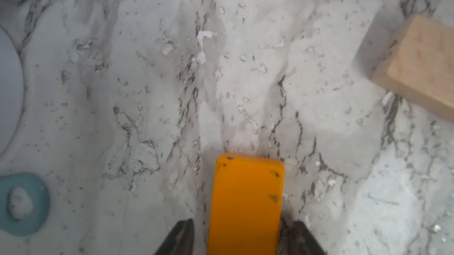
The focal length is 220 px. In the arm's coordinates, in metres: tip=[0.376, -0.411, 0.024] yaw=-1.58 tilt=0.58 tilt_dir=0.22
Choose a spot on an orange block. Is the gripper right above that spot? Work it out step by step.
Orange block: pixel (245, 211)
Spot straight below the gripper: (238, 229)
Offset right in the image ≈ 0.005 m
Offset up in the image ≈ 0.013 m
Image right, in the arm's axes = (cos(yaw), sin(yaw)) = (cos(-1.58), sin(-1.58)) = (-0.009, -1.000)
Image up, in the arm's axes = (-sin(yaw), cos(yaw)) = (1.000, -0.009)
Move = offset right × image right + offset up × image up = 0.005 × (-0.009, -1.000) + 0.013 × (1.000, -0.009) = (0.013, -0.005) m
Goal = tip + move = (0.376, -0.411) + (0.013, -0.005) = (0.389, -0.416) m
Length of the move = √(0.013² + (-0.005)²) = 0.014 m
Lined up (within 0.02 m)? 0.014 < 0.02, so yes
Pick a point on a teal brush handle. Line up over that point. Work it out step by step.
Teal brush handle: pixel (7, 200)
Spot straight below the gripper: (238, 229)
Offset right in the image ≈ -0.128 m
Offset up in the image ≈ 0.005 m
Image right, in the arm's axes = (cos(yaw), sin(yaw)) = (cos(-1.58), sin(-1.58)) = (-0.009, -1.000)
Image up, in the arm's axes = (-sin(yaw), cos(yaw)) = (1.000, -0.009)
Move = offset right × image right + offset up × image up = -0.128 × (-0.009, -1.000) + 0.005 × (1.000, -0.009) = (0.006, 0.128) m
Goal = tip + move = (0.376, -0.411) + (0.006, 0.128) = (0.382, -0.283) m
Length of the move = √(0.006² + 0.128²) = 0.128 m
Lined up to begin with (within 0.02 m)? 0.128 ≥ 0.02, so no
